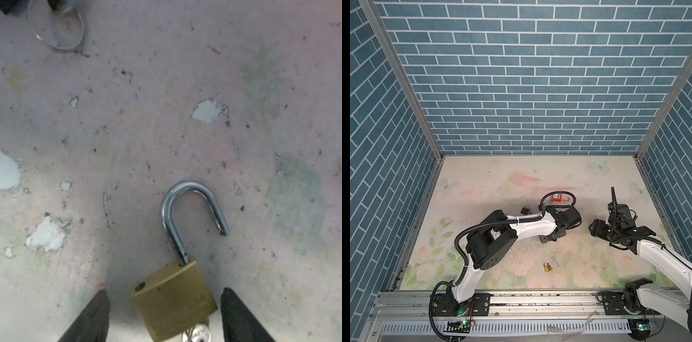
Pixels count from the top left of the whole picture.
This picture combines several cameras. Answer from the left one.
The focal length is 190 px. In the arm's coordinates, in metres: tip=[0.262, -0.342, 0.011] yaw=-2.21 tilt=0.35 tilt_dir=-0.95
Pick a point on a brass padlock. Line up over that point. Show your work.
Brass padlock: pixel (175, 308)
Going straight down, the gripper lands at: (161, 298)
Offset right in the image ≈ 0.006 m
Offset up in the image ≈ -0.001 m
Image right, in the arm's axes = (cos(yaw), sin(yaw)) = (cos(-2.21), sin(-2.21)) = (-0.597, -0.803)
Image up, in the arm's axes = (-sin(yaw), cos(yaw)) = (0.803, -0.597)
Move = offset right · image right + offset up · image up = 0.006 · (-0.597, -0.803) + (-0.001) · (0.803, -0.597) = (-0.004, -0.004) m
Goal = tip + move = (0.262, -0.342) + (-0.004, -0.004) = (0.258, -0.346) m
Length of the move = √((-0.004)² + (-0.004)²) = 0.006 m
Lined up to begin with (within 0.02 m)? 0.006 < 0.02, so yes
